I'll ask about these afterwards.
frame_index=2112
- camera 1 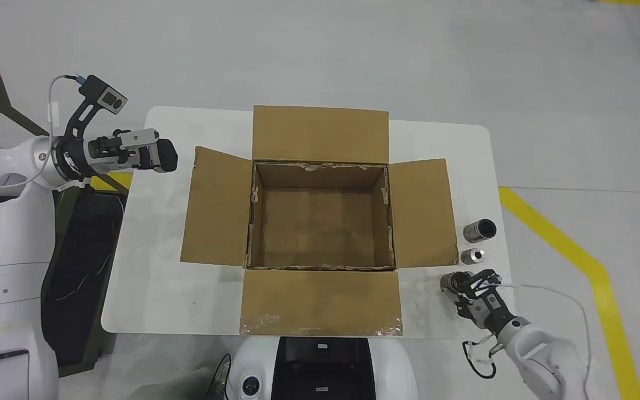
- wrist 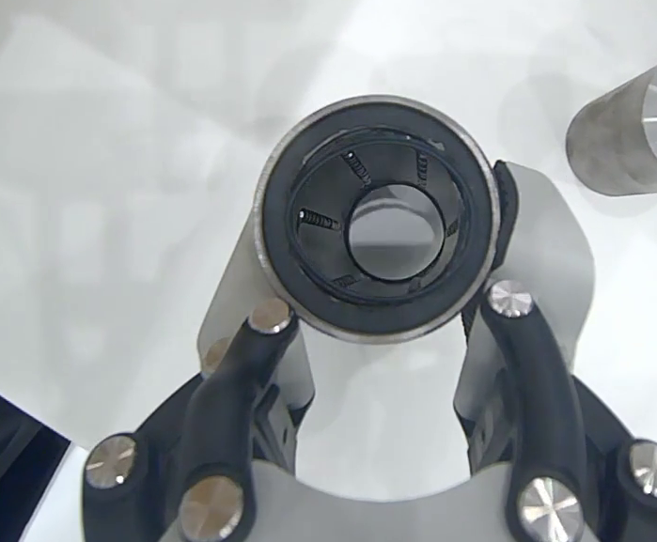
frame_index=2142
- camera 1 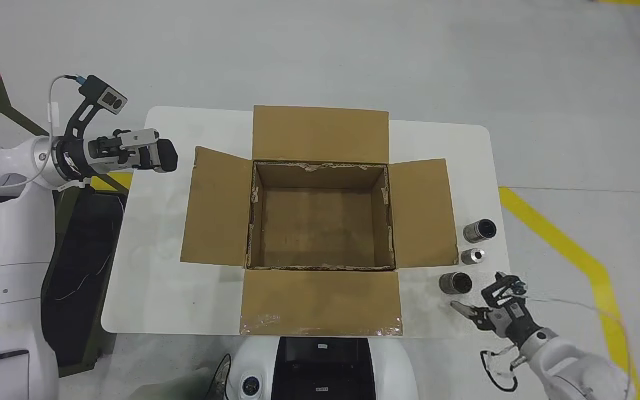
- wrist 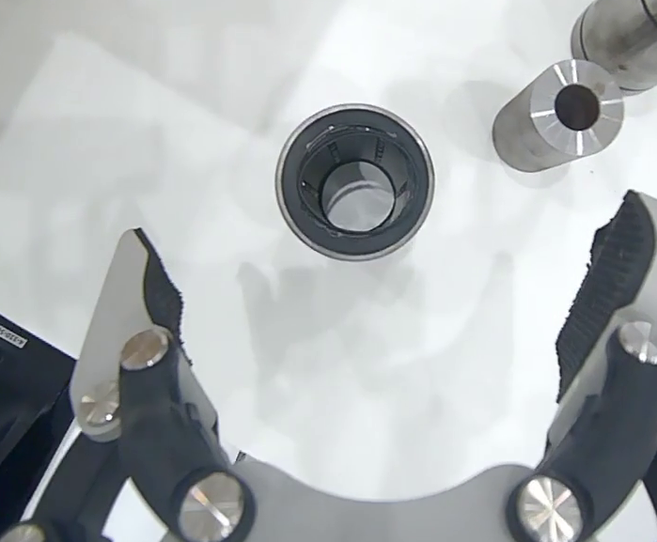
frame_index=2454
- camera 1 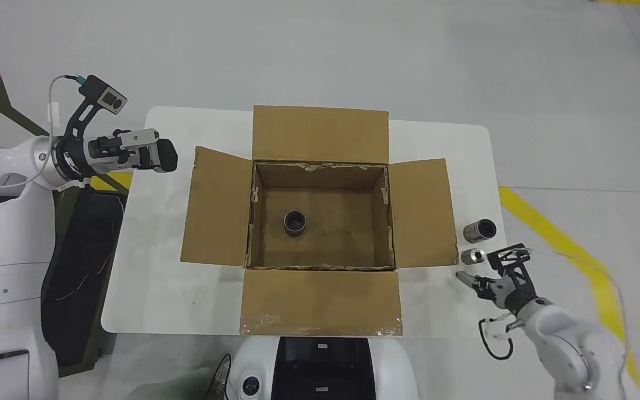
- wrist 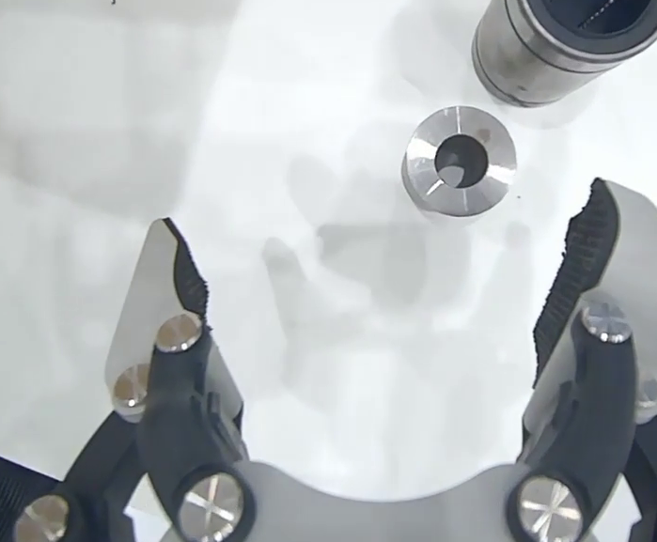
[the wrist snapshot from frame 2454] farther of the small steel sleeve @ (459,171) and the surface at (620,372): the small steel sleeve @ (459,171)
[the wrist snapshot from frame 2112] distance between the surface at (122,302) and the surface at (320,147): 11.6 cm
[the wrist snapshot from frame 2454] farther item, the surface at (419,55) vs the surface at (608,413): the surface at (419,55)
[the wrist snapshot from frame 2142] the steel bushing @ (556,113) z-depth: 15.5 cm
